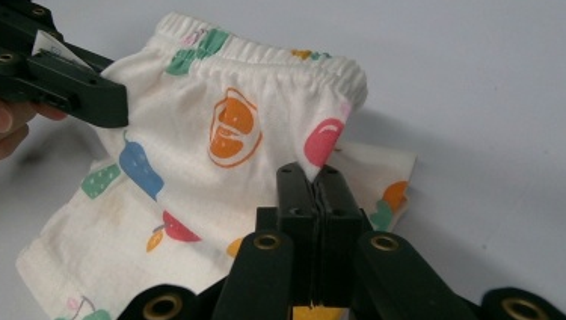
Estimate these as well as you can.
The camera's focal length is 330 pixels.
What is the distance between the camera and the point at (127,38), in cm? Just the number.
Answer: 29.0
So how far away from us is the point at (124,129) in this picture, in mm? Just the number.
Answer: 150
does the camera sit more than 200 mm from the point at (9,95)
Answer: Nope.
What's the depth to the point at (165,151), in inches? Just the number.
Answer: 5.3
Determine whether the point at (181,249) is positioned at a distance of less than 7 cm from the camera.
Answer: Nope.
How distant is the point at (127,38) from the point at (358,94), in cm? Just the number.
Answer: 26.1
